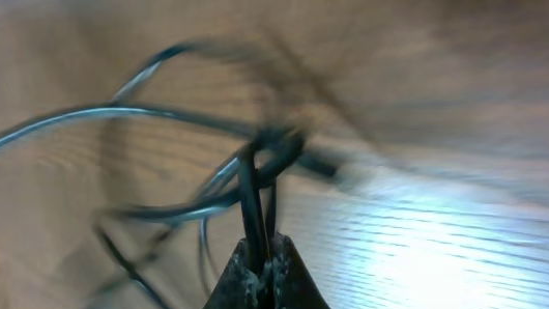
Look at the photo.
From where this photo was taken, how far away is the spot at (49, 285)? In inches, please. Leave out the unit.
21.7
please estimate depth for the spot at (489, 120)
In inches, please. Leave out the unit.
6.1
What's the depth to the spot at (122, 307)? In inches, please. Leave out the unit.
16.0
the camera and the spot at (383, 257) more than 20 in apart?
No.
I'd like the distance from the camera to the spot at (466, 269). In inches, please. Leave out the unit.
6.8
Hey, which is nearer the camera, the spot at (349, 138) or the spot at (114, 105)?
spot at (349, 138)
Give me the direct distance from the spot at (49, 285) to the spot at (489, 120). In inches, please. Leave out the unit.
26.3
